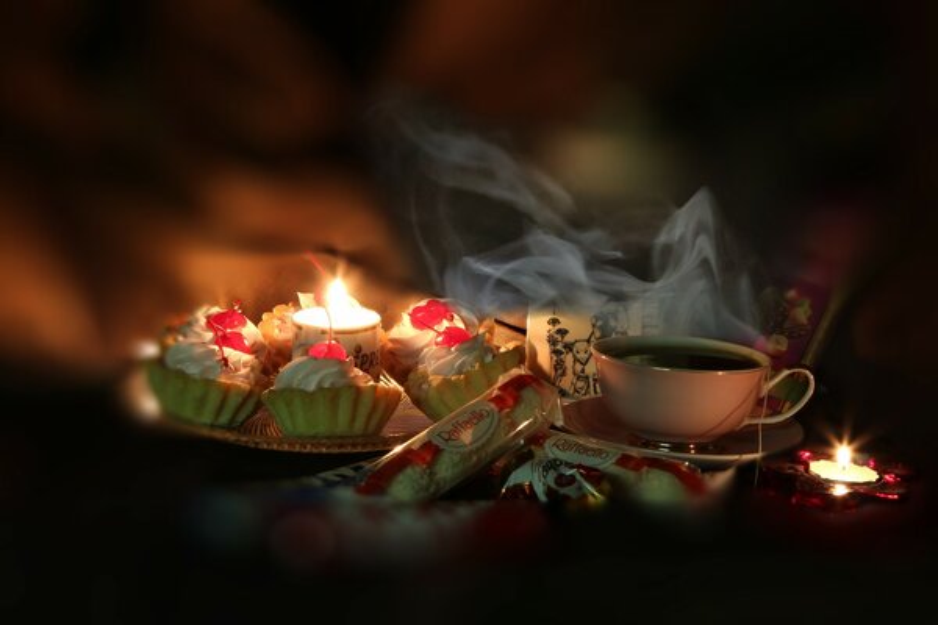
1. For this image, determine the depth of the cupcake at x=329, y=396.
About 963 mm.
2. What depth does the camera see the candy wrapper at x=597, y=474 at?
About 886 mm.
3. checking depth order, pixel x=755, y=310 or the saucer nearer the camera?
The saucer.
4. Of the small decorative candle holder at x=835, y=478 and pixel x=663, y=19, which one is farther from the camera?
Pixel x=663, y=19.
